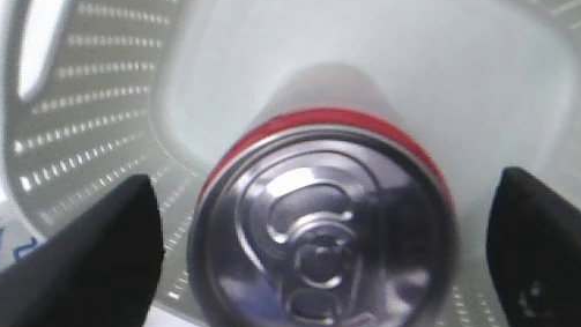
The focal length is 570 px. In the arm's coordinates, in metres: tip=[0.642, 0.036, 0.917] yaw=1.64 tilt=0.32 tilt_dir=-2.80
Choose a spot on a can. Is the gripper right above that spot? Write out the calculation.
Can: at (323, 247)
Spot straight below the gripper: (329, 219)
Offset right in the image ≈ 0.000 m
Offset up in the image ≈ 0.001 m
Image right, in the arm's axes = (cos(yaw), sin(yaw)) = (cos(1.64), sin(1.64)) = (-0.069, 0.998)
Image up, in the arm's axes = (-sin(yaw), cos(yaw)) = (-0.998, -0.069)
Move = offset right × image right + offset up × image up = 0.000 × (-0.069, 0.998) + 0.001 × (-0.998, -0.069) = (-0.001, 0.000) m
Target = tip + move = (0.642, 0.036) + (-0.001, 0.000) = (0.641, 0.036) m
Length of the move = √((-0.001)² + 0.000²) = 0.001 m
Lined up (within 0.02 m)? 0.001 < 0.02, so yes
